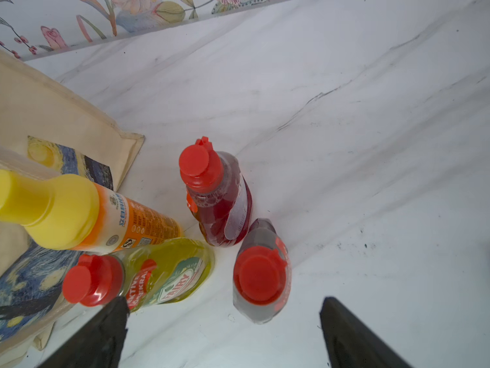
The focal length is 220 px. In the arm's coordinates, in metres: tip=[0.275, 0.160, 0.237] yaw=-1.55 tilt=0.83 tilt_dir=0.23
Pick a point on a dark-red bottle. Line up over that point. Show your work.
Dark-red bottle: at (218, 191)
Going straight down, the gripper lands at: (234, 303)
Offset right in the image ≈ -0.015 m
Offset up in the image ≈ 0.068 m
Image right, in the arm's axes = (cos(yaw), sin(yaw)) = (cos(-1.55), sin(-1.55)) = (0.021, -1.000)
Image up, in the arm's axes = (-sin(yaw), cos(yaw)) = (1.000, 0.021)
Move = offset right × image right + offset up × image up = -0.015 × (0.021, -1.000) + 0.068 × (1.000, 0.021) = (0.068, 0.016) m
Goal = tip + move = (0.275, 0.160) + (0.068, 0.016) = (0.343, 0.176) m
Distance to move = √(0.068² + 0.016²) = 0.070 m
Lined up to begin with (within 0.02 m)? 0.070 ≥ 0.02, so no
